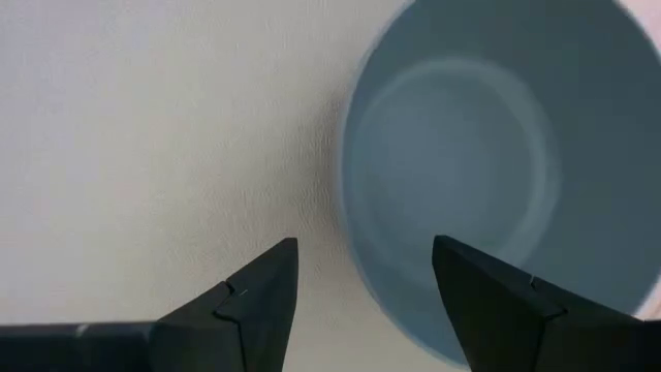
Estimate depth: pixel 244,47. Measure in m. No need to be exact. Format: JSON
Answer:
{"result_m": 0.16}
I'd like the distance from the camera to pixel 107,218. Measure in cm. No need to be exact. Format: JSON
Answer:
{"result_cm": 15}
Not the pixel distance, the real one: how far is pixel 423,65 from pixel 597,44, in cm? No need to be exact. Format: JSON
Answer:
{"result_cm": 8}
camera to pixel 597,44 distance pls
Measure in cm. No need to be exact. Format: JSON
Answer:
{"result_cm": 16}
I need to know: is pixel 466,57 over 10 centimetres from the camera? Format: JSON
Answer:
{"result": true}
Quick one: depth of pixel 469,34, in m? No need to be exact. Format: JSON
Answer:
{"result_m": 0.17}
